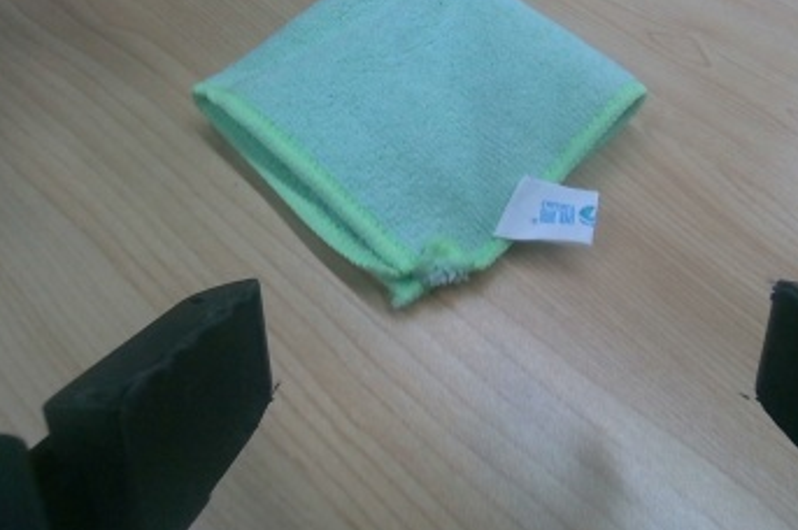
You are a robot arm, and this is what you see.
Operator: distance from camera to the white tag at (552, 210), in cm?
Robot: about 16.1 cm
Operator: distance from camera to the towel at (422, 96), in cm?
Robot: about 18.0 cm
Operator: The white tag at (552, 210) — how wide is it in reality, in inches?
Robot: about 0.7 in
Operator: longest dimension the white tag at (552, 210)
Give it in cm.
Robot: about 2.8 cm
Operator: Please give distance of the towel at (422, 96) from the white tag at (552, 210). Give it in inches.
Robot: about 2.5 in
